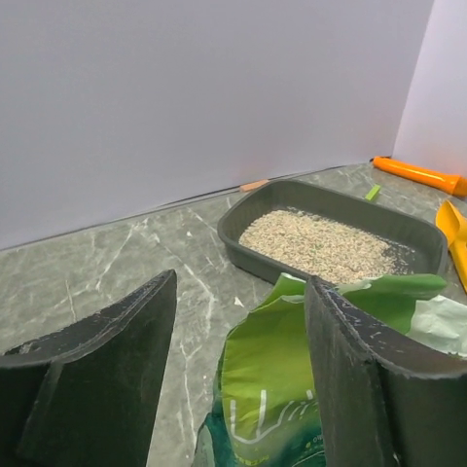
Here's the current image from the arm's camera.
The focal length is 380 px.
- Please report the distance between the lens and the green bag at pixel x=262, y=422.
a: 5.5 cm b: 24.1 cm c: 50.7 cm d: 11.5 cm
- b
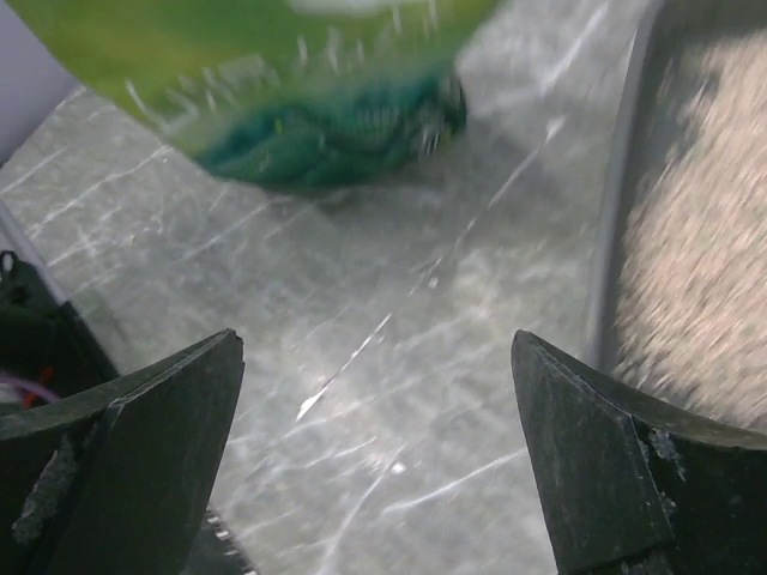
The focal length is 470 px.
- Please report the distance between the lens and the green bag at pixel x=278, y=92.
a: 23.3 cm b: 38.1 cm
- a
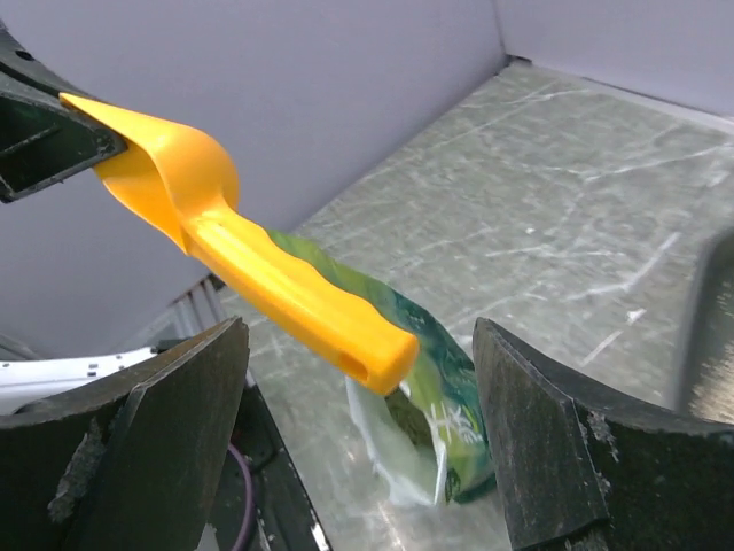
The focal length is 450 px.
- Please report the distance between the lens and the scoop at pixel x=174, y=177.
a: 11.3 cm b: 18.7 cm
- b
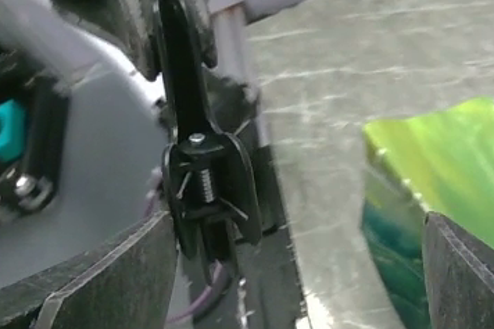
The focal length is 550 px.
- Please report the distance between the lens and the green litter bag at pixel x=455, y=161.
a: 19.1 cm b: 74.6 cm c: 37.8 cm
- c
